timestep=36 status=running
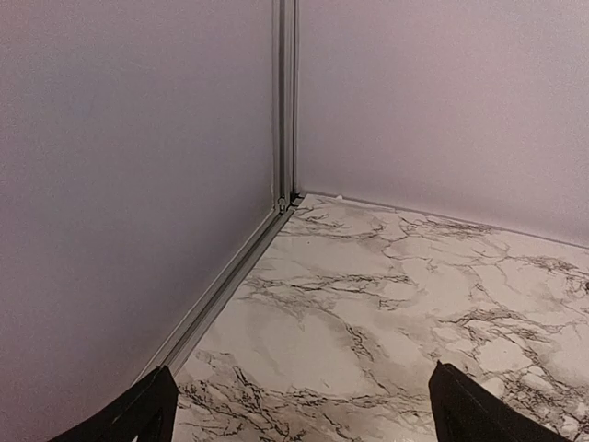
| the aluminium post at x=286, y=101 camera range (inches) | 17.9 |
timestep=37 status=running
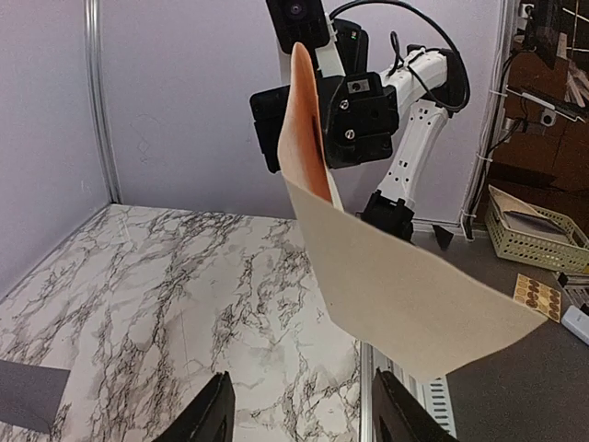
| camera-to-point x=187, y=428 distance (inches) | 2.4 |
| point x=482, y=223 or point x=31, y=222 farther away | point x=482, y=223 |
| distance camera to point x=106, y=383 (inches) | 13.4 |
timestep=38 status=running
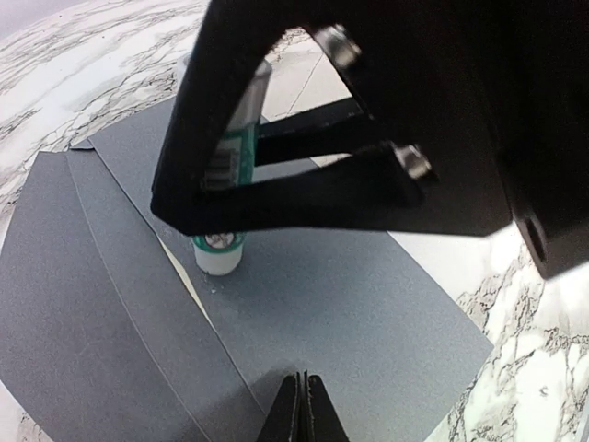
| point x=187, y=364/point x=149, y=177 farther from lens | point x=149, y=177 |
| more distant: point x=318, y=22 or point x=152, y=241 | point x=152, y=241 |
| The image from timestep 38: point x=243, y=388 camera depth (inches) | 3.7 |
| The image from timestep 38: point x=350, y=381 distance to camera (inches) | 3.9 |
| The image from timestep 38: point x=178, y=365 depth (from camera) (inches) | 3.7 |
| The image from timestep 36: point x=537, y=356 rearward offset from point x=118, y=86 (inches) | 1.4 |
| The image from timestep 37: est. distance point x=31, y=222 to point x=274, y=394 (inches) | 26.2 |
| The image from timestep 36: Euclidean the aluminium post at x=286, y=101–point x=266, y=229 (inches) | 7.9 |
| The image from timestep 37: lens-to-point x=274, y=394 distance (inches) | 14.1 |
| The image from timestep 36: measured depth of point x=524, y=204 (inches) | 16.2 |
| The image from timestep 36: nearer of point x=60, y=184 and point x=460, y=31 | point x=60, y=184 |
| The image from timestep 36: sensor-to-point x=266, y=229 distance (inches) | 17.3 |
